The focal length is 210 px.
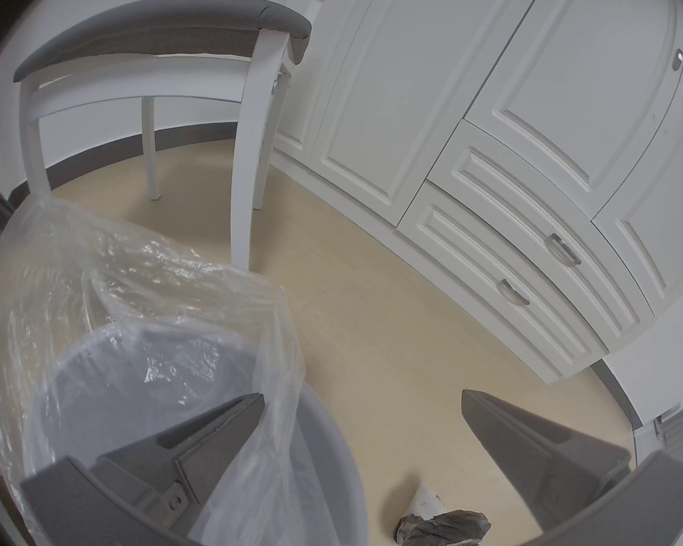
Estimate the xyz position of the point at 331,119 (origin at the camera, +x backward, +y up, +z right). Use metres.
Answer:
(-0.616, 0.496, -0.040)

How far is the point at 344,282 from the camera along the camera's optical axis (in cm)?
54.3

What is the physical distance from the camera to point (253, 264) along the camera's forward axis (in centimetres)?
48.8

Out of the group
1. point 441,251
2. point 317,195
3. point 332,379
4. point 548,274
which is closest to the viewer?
point 332,379

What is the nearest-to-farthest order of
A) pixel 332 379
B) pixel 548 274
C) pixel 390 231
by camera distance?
1. pixel 332 379
2. pixel 548 274
3. pixel 390 231

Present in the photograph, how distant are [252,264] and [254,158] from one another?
323 millimetres

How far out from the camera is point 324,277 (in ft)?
1.751

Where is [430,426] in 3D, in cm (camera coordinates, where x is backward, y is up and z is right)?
(-33.9, -30.2, 17.1)

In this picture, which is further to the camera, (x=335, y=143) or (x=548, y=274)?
(x=335, y=143)

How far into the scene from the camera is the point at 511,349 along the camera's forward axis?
1.846 ft

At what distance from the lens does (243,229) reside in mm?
261

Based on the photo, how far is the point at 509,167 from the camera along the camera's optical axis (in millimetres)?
388

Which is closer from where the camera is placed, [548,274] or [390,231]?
[548,274]

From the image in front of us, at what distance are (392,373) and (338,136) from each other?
2.274 feet

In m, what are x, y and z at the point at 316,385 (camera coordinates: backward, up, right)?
(-0.345, -0.195, -0.046)

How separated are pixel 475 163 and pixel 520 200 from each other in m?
0.140

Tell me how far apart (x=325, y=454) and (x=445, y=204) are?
597 millimetres

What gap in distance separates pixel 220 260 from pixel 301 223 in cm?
27.8

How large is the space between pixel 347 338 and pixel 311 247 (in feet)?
0.909

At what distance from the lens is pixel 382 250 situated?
0.705 meters

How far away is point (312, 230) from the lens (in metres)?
0.650

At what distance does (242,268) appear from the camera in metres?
0.309

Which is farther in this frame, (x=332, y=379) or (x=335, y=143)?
(x=335, y=143)
